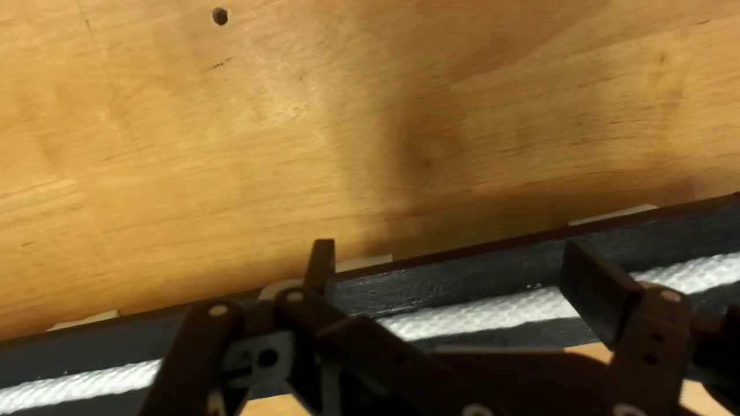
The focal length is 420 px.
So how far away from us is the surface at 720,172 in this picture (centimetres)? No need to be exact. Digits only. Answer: 26
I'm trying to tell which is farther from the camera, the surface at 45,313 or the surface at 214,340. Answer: surface at 45,313
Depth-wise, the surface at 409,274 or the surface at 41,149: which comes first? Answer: surface at 409,274
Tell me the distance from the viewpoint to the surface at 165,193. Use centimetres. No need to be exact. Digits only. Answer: 29
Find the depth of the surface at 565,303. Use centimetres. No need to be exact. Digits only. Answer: 22
